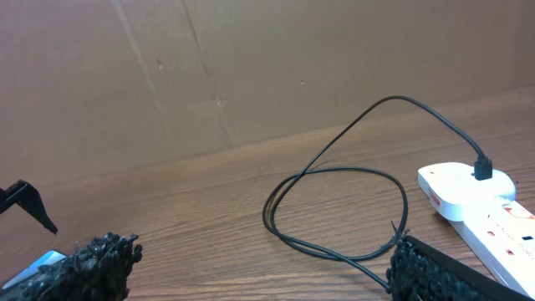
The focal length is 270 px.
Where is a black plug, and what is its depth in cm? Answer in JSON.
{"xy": [483, 163], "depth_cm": 26.2}
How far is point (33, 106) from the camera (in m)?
0.66
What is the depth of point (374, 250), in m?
0.30
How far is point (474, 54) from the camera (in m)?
0.54
